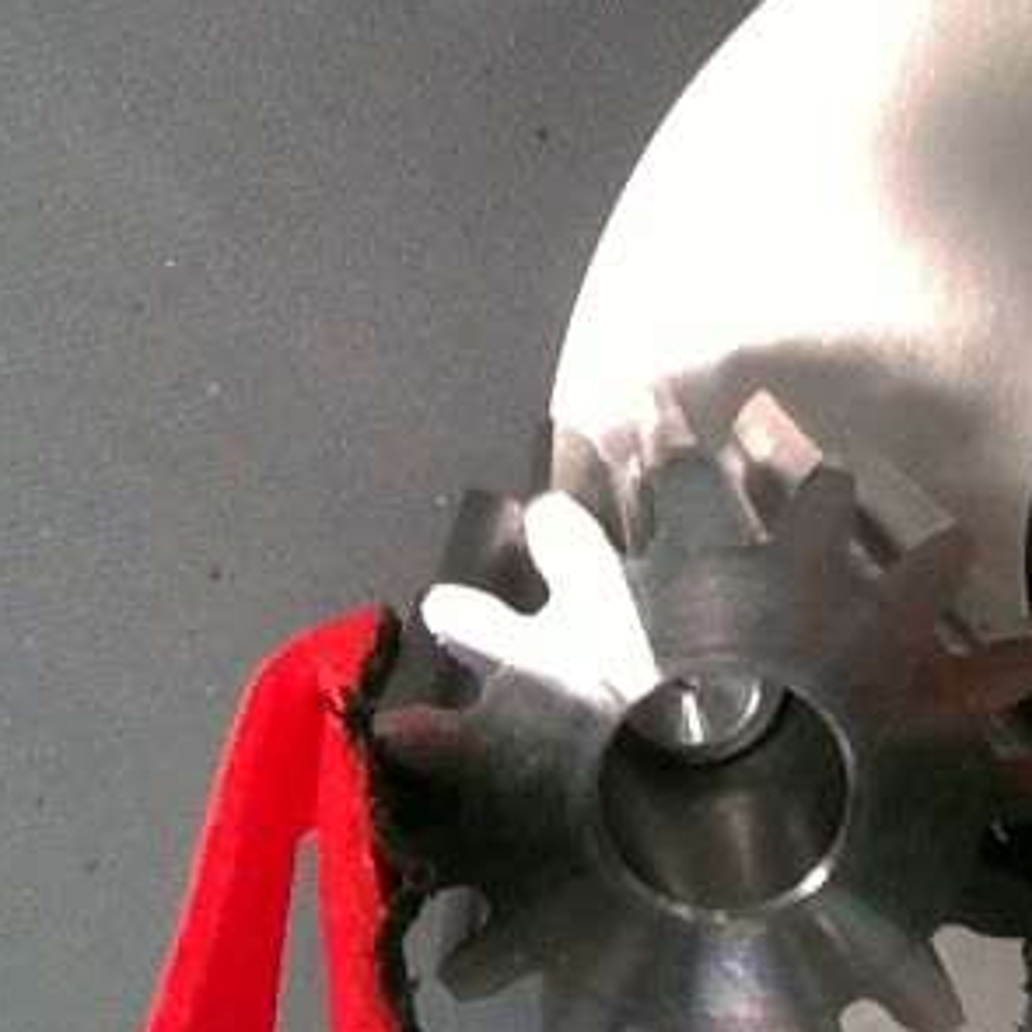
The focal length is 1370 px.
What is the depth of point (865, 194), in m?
0.114
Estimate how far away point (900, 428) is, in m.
0.117
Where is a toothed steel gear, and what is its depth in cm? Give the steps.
Location: (732, 767)
Opposite edges: (430, 594), (977, 926)
Size in pixels = √((977 − 430)² + (926 − 594)²) = 640 px
Actual size ≈ 3.9 cm
Depth = focal length × actual size / size in pixels = 1370 × 3.9 / 640 = 8.3 cm
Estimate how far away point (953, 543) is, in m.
0.081
